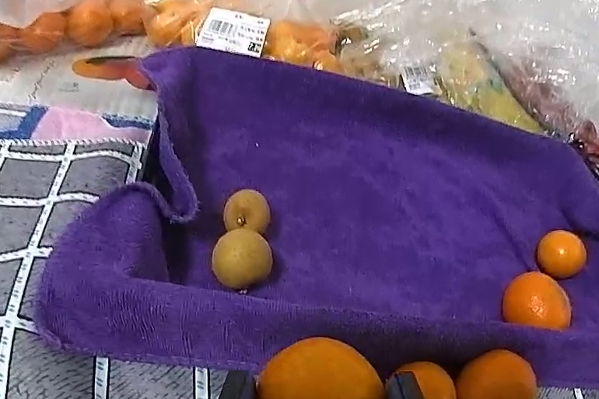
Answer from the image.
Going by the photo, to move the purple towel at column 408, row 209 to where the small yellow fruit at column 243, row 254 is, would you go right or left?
left
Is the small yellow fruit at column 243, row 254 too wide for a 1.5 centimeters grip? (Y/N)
Y
